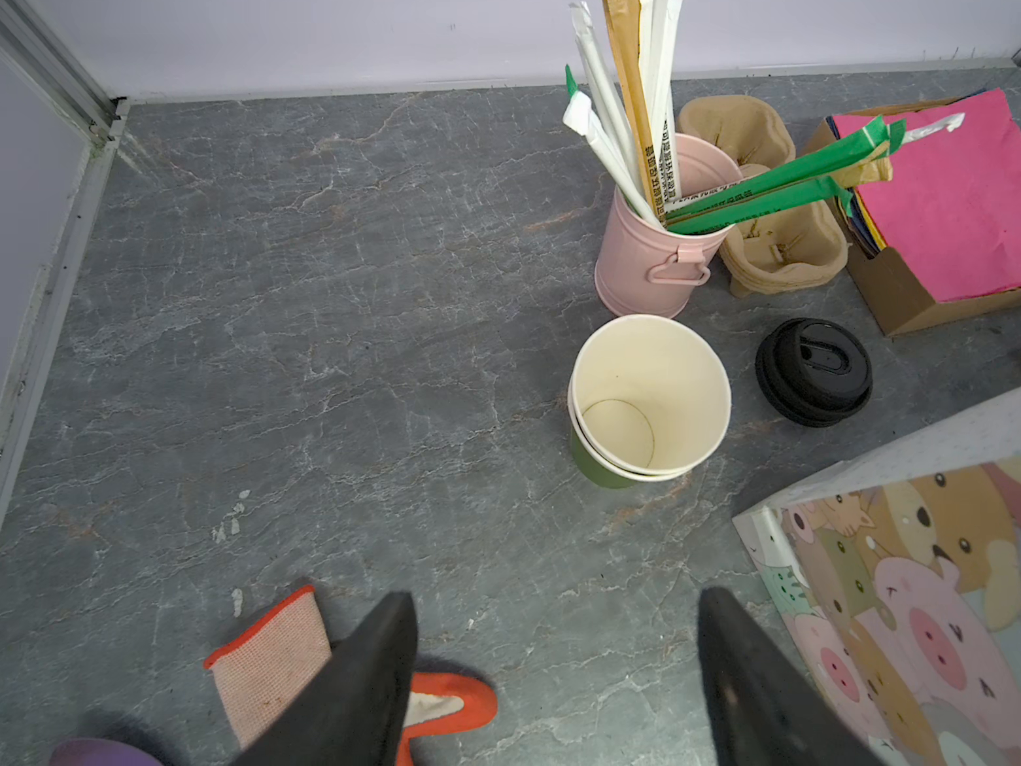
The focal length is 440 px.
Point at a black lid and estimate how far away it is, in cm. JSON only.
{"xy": [813, 369], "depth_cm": 35.8}
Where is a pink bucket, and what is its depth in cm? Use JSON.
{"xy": [652, 265], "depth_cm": 33.3}
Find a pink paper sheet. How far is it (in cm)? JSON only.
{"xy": [970, 211], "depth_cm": 41.3}
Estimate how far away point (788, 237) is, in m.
0.419
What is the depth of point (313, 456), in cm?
34.2
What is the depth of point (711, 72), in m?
0.554
